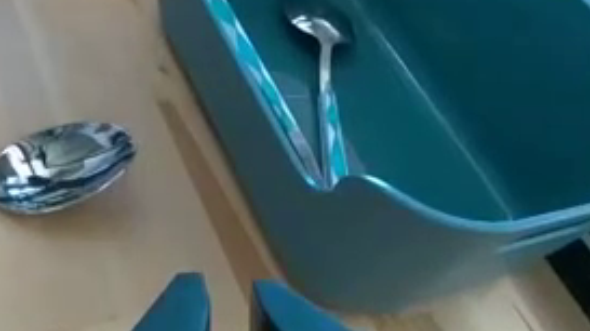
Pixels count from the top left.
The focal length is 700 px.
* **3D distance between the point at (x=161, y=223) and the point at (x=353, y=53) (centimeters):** 14.3
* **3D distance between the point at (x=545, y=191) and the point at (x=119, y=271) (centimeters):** 17.8
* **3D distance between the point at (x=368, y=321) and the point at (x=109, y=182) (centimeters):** 10.6
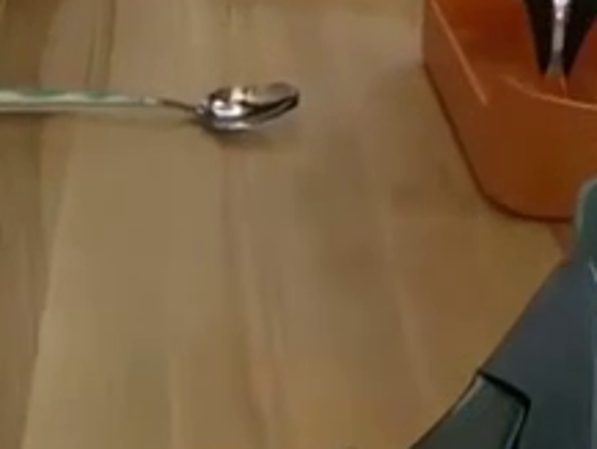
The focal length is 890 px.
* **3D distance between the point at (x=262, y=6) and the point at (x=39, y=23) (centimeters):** 12.7
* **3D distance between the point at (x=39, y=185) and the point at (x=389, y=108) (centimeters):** 18.3
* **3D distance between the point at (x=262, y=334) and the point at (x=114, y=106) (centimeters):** 16.5
